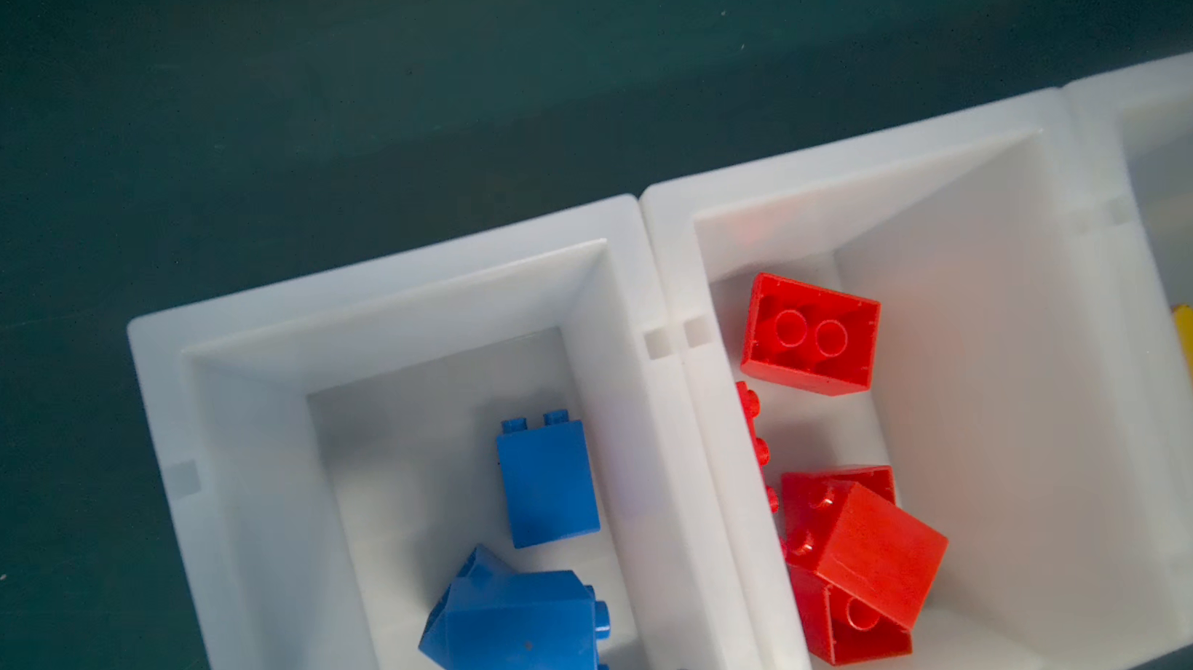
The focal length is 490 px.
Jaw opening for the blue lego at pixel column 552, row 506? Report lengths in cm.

roughly 3.1 cm

